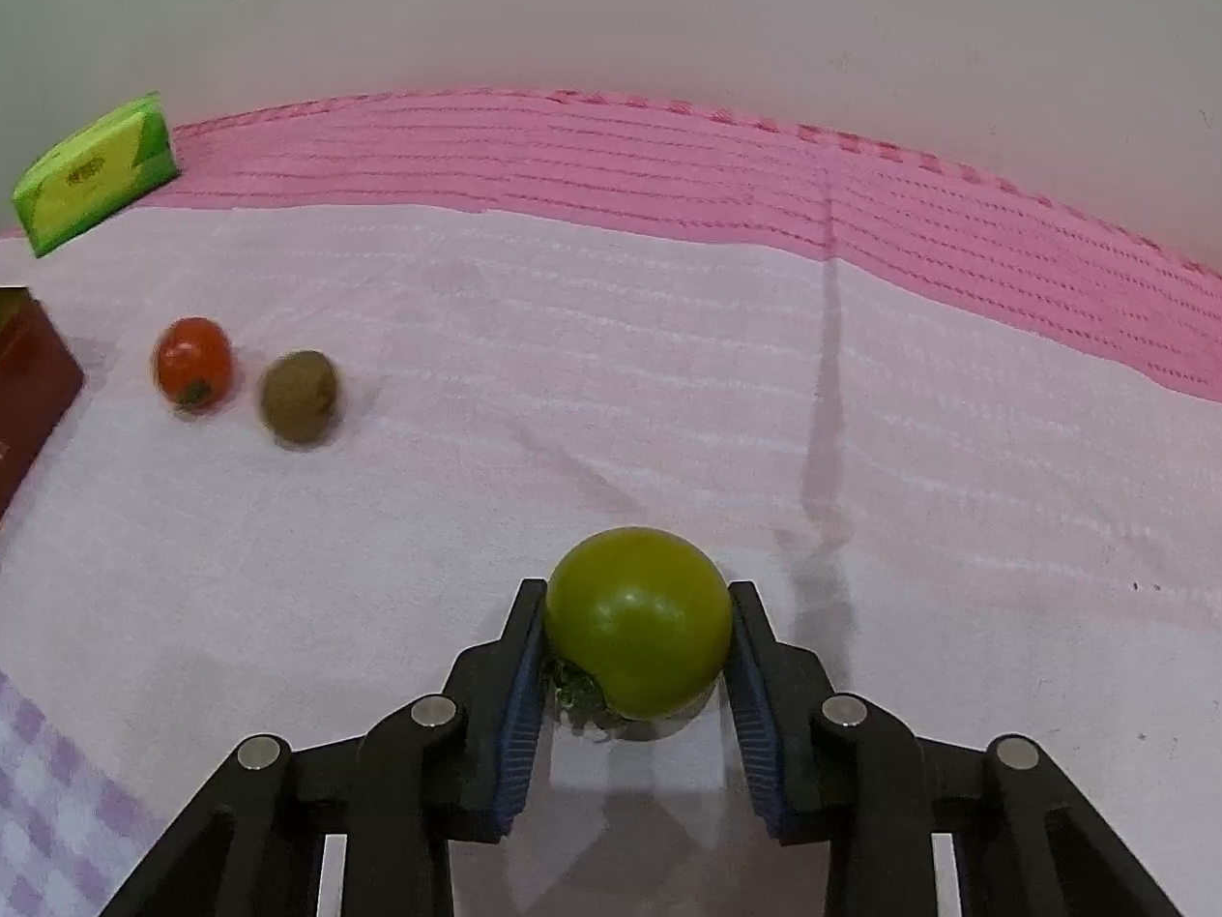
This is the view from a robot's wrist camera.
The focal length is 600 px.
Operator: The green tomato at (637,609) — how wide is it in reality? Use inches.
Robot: 1.3 inches
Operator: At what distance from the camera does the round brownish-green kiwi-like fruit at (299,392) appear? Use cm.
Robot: 14.5 centimeters
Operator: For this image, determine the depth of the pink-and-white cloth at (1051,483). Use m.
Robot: 0.154 meters
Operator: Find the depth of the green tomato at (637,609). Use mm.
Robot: 95 millimeters
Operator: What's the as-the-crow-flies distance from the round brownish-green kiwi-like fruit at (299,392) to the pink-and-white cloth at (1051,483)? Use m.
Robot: 0.225 meters
